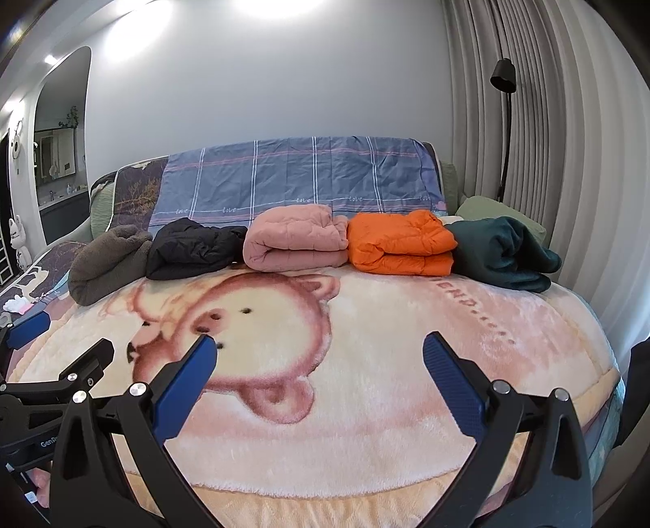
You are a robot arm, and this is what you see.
[request] In this picture, how far from the camera is the dark teal garment located at (504, 252)?
a. 0.232 metres
b. 0.635 metres
c. 0.384 metres
d. 0.141 metres
[reply] c
[request] camera distance: the blue checked sheet located at (297, 179) less than the pig-print blanket located at (366, 406)?
a. Yes
b. No
[reply] b
[request] How far does the green pillow located at (489, 207) lie from the point of view of this shot?
a. 0.961 metres
b. 2.824 metres
c. 1.647 metres
[reply] a
[request] Determine the distance from the pig-print blanket located at (366, 406) to the green pillow located at (489, 207).
a. 0.498 metres
b. 1.677 metres
c. 0.746 metres
d. 1.118 metres
[reply] d
[request] What distance is there between the dark teal garment located at (504, 252) and the orange puffer jacket located at (400, 242)?
a. 0.110 metres
b. 0.031 metres
c. 0.209 metres
d. 0.058 metres
[reply] c
[request] Find which of pixel (302, 472) and the black puffer jacket located at (191, 248) lies farther from the camera.
a. the black puffer jacket located at (191, 248)
b. pixel (302, 472)
[reply] a
[request] Taking pixel (425, 285) as the closer one, how much farther is pixel (376, 58)?
a. 0.991 metres
b. 1.396 metres
c. 1.965 metres
d. 0.704 metres
[reply] d
[request] Let me know the depth of the pink quilted coat located at (297, 238).
a. 0.816 metres
b. 0.465 metres
[reply] b
